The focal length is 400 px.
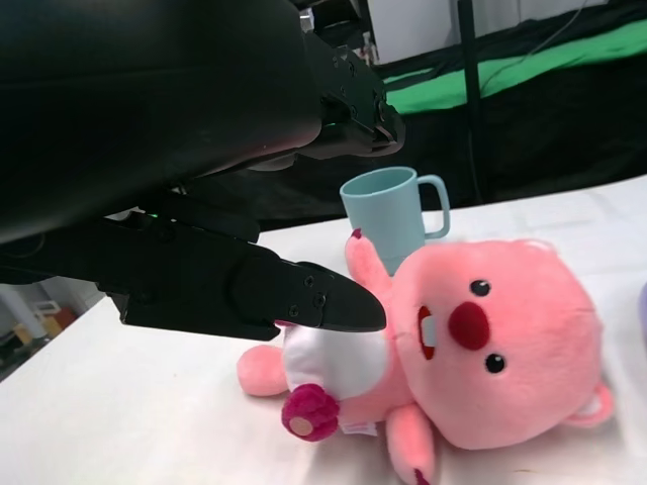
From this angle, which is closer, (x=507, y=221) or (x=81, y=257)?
(x=81, y=257)

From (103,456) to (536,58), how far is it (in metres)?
1.079

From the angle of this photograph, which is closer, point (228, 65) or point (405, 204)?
point (228, 65)

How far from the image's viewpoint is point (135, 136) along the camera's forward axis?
0.060m

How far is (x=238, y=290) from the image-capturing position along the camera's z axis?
0.349 feet

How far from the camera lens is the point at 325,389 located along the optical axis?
0.738ft

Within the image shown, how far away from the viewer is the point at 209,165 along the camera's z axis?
0.240ft

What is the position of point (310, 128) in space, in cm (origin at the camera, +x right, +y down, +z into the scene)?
(-0.4, -2.5, 8.8)

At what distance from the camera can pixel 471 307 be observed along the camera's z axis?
0.661ft

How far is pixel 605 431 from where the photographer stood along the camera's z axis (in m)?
0.228

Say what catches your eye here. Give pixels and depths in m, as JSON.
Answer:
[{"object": "doll", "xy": [486, 343], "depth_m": 0.196}]

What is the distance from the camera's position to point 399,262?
0.431 m

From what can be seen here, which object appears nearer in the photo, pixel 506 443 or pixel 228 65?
pixel 228 65

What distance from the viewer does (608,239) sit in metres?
0.398

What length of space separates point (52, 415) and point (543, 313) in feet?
1.412

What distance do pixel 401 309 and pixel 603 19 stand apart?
1.190m

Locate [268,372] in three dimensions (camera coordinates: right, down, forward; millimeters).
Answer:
(-47, 101, 310)

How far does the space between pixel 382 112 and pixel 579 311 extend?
0.148m
